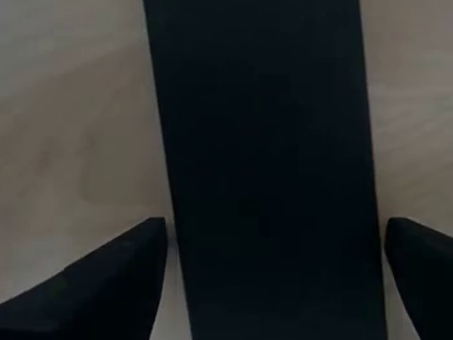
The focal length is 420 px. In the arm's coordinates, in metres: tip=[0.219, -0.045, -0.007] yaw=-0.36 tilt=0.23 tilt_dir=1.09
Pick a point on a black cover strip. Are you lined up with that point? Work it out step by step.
Black cover strip: pixel (258, 122)
Where the gripper would land: (278, 234)
Offset right in the image ≈ -0.005 m
Offset up in the image ≈ 0.030 m
Image right, in the arm's axes = (cos(yaw), sin(yaw)) = (cos(-0.36), sin(-0.36)) = (0.936, -0.352)
Image up, in the arm's axes = (-sin(yaw), cos(yaw)) = (0.352, 0.936)
Move = offset right × image right + offset up × image up = -0.005 × (0.936, -0.352) + 0.030 × (0.352, 0.936) = (0.006, 0.030) m
New position = tip + move = (0.219, -0.045) + (0.006, 0.030) = (0.225, -0.015) m
Length of the move = √(0.006² + 0.030²) = 0.031 m
Lined up (within 0.02 m)? 0.031 ≥ 0.02, so no
